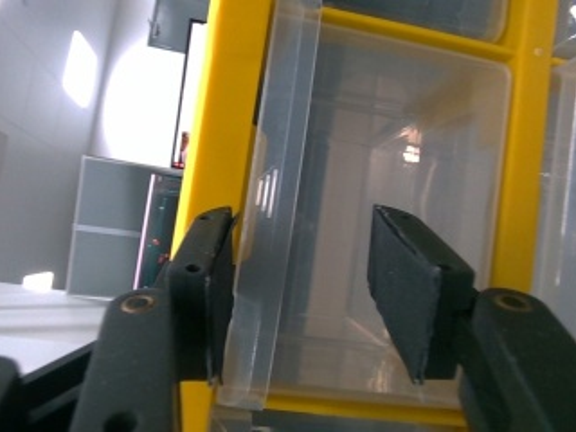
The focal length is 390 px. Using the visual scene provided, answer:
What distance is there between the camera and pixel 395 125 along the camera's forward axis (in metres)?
0.123

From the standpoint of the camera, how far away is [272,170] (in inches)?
4.33

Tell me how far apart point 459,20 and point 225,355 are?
0.431ft

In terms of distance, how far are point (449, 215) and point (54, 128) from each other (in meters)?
3.255

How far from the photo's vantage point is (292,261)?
12.1 centimetres

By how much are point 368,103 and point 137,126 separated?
3717mm

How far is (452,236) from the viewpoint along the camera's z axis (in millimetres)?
128

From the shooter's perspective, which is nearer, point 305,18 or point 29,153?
point 305,18

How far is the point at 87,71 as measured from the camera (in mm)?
3150

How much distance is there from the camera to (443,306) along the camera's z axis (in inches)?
2.95

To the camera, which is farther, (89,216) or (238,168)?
(89,216)

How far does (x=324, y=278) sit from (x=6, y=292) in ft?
7.061

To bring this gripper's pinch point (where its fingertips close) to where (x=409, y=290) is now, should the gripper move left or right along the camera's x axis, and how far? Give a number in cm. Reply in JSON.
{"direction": "right", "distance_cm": 2.3}

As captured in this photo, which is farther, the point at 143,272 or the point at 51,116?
the point at 51,116

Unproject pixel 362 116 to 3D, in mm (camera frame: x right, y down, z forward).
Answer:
(24, -32, 127)

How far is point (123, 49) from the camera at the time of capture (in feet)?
11.405

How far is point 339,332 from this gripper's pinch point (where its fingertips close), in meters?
0.032

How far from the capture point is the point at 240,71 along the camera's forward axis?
111 mm

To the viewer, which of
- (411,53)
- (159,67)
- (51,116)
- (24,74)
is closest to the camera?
(411,53)

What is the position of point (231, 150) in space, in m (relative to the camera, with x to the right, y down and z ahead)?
(-0.016, -0.019, 0.111)

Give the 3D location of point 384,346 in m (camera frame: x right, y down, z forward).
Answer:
(0.028, 0.038, 0.116)

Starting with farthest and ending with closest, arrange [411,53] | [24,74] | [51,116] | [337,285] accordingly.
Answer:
[51,116] → [24,74] → [411,53] → [337,285]

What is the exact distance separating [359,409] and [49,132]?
10.515 feet

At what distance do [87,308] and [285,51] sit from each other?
189.2 cm

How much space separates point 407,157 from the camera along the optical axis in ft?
0.369

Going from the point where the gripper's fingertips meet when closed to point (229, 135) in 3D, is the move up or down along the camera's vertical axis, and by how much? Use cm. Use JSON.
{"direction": "up", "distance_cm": 3.0}

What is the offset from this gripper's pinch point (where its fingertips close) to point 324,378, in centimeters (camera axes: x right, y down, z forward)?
(0.9, 4.2, 0.6)
